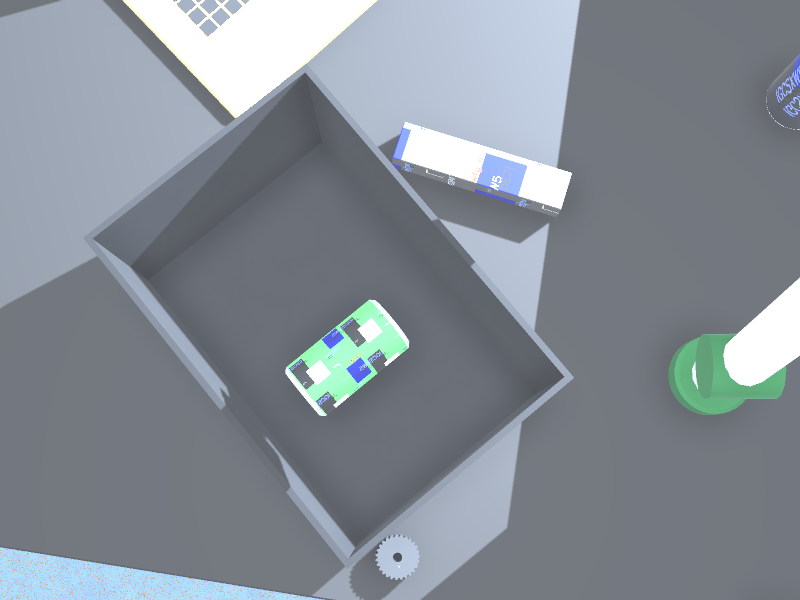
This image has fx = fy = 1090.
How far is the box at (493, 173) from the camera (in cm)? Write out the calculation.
Real size ≈ 19.1 cm
Endpoints: (397, 143), (564, 195)
Apparent size = √((564 - 397)² + (195 - 143)²) = 175 px
Distance = focal length × real size / apparent size = 1090 × 19.1 / 175 = 119.0 cm
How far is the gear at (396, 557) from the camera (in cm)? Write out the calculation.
Real size ≈ 4.4 cm
Endpoints: (377, 557), (419, 557)
Apparent size = 419 - 377 = 42 px
Distance = focal length × real size / apparent size = 1090 × 4.4 / 42 = 114.2 cm
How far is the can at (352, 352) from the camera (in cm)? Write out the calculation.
Real size ≈ 12.0 cm
Endpoints: (302, 394), (392, 320)
Apparent size = √((392 - 302)² + (394 - 320)²) = 117 px
Distance = focal length × real size / apparent size = 1090 × 12.0 / 117 = 111.8 cm
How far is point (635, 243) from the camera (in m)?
1.21
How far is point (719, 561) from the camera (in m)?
1.16
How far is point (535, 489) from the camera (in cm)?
117.1
